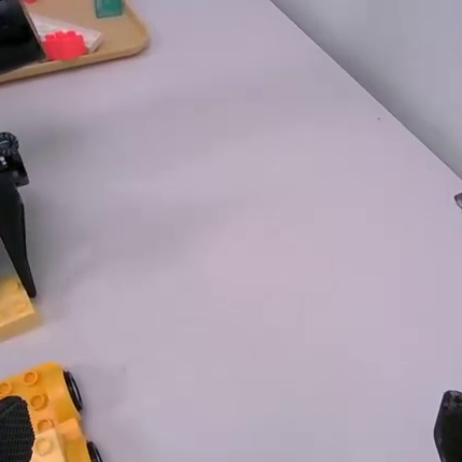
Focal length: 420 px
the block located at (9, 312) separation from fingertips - 25 cm
